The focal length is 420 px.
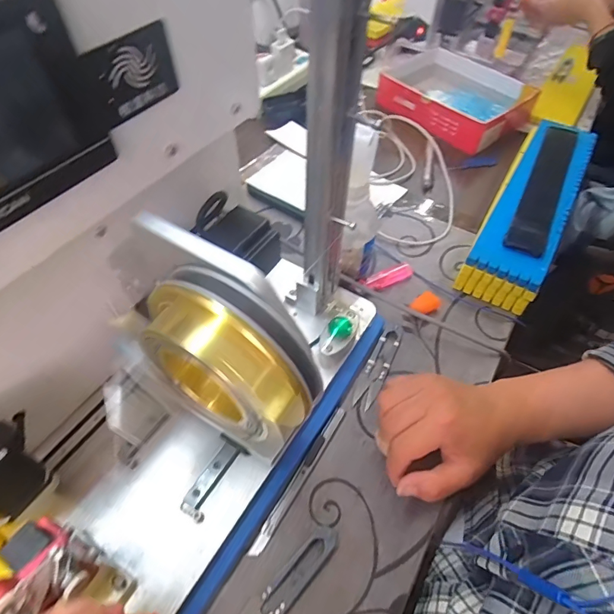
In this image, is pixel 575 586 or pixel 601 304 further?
pixel 601 304

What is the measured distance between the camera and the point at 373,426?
392 mm

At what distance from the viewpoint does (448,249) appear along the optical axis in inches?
20.88

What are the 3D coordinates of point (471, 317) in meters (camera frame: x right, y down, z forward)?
(0.186, 0.012, 0.470)

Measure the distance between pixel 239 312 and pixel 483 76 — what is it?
719 millimetres

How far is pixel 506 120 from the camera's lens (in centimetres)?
65.9

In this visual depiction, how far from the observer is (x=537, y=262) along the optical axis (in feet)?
1.479

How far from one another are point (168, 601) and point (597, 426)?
363 millimetres

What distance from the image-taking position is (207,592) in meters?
0.305

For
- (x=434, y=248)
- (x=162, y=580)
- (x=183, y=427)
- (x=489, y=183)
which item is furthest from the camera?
(x=489, y=183)

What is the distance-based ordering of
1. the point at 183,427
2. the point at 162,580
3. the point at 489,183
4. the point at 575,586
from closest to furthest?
the point at 575,586 → the point at 162,580 → the point at 183,427 → the point at 489,183

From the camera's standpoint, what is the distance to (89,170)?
23.4 centimetres

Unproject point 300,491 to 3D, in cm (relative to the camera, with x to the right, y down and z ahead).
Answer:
(-0.5, 15.8, 35.6)

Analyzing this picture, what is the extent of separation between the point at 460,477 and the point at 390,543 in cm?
7.8

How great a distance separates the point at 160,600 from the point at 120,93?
0.330 m

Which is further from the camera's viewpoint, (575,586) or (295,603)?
(295,603)

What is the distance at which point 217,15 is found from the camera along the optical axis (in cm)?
27.5

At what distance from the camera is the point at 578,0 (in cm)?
66.6

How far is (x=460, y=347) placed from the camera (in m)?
0.445

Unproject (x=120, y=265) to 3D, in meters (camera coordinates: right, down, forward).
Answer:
(-0.147, -0.033, 0.329)

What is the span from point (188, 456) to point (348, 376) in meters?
0.168

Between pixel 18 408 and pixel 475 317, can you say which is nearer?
pixel 18 408

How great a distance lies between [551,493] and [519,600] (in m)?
0.067
